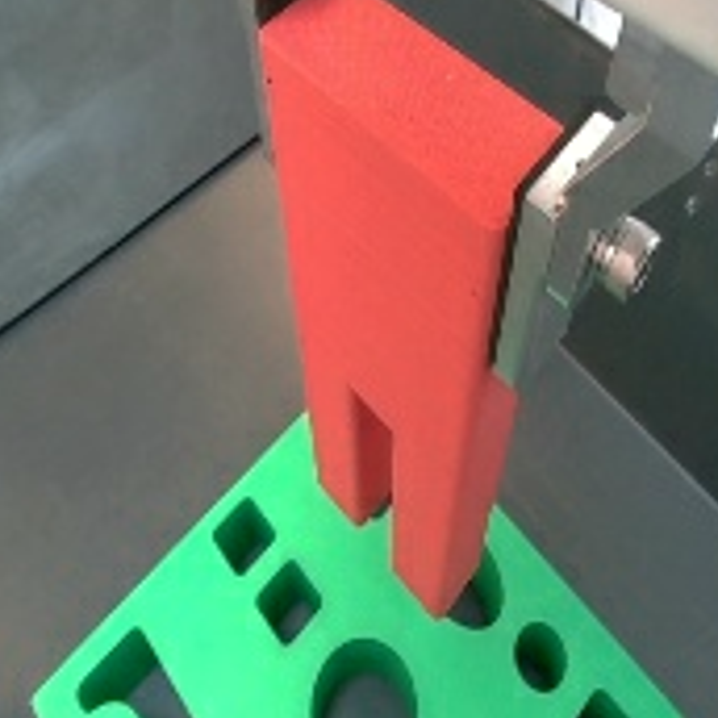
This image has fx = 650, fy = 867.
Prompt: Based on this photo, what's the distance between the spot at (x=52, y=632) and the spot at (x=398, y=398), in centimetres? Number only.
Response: 32.2

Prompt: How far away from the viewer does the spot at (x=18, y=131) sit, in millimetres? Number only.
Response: 489

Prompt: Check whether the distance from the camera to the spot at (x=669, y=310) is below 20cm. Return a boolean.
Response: False

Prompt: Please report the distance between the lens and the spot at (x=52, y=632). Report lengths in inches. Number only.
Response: 15.4

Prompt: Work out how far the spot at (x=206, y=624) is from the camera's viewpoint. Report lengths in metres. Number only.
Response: 0.343

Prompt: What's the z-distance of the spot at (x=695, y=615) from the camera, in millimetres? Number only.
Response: 386

